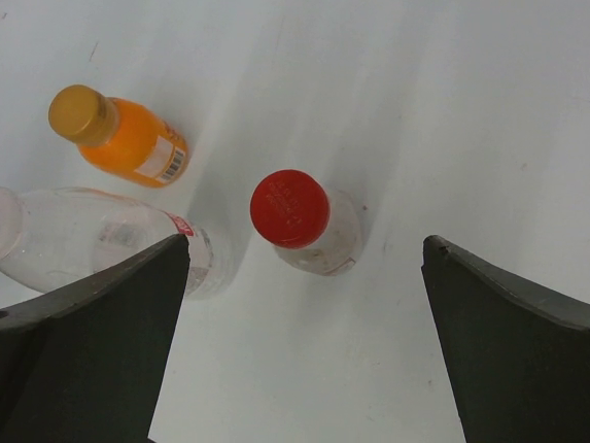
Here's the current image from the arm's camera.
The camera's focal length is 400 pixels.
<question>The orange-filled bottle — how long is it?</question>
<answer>I'd put the orange-filled bottle at 12.1 centimetres.</answer>
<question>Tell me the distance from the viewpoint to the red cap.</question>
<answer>Around 20.5 centimetres.</answer>
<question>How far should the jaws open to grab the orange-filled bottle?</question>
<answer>Around 5.7 centimetres across.</answer>
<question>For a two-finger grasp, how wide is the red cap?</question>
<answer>My estimate is 4.1 centimetres.</answer>
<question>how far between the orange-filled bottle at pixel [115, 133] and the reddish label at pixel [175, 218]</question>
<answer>8.6 centimetres</answer>
